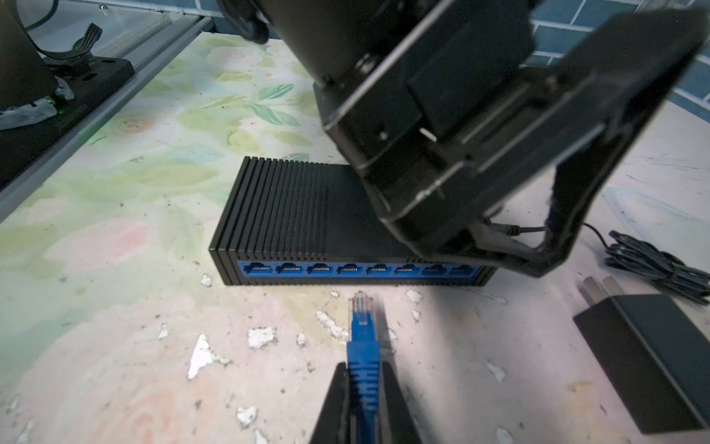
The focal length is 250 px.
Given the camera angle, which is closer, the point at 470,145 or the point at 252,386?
the point at 470,145

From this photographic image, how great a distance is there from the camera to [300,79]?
0.290 meters

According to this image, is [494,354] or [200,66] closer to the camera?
[494,354]

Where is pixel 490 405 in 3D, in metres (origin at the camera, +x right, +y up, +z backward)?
(0.055, -0.069, -0.107)

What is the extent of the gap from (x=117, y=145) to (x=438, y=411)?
26.3 cm

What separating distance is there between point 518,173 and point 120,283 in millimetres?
171

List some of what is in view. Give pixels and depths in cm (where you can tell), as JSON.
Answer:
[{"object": "blue plug", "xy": [361, 330]}, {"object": "switch", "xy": [300, 215], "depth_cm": 12.7}]

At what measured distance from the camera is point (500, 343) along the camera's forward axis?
0.408 feet

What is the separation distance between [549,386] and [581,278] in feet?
0.250

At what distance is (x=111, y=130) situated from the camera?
196mm

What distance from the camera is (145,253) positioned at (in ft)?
0.440

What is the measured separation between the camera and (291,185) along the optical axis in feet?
0.456

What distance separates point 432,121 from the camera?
0.056 meters

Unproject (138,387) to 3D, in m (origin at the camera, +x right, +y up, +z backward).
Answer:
(-0.088, -0.057, -0.098)

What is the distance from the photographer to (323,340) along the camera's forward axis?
116 millimetres

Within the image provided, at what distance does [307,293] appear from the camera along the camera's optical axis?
0.130 meters

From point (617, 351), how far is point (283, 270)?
16.0 centimetres

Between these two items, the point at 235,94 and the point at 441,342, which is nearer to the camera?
the point at 441,342
